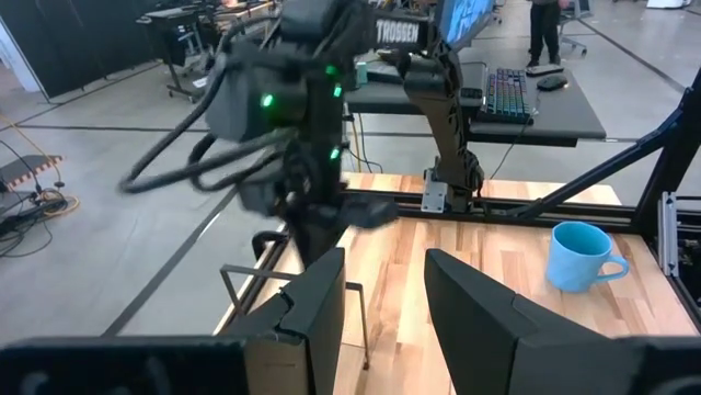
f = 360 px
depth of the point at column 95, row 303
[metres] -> 1.963
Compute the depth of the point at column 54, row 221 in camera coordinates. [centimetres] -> 270.5
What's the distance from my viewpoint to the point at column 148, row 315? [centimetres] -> 186.7
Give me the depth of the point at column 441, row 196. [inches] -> 33.7
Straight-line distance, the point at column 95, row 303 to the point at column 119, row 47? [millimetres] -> 4922
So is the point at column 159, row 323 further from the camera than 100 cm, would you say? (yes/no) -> yes
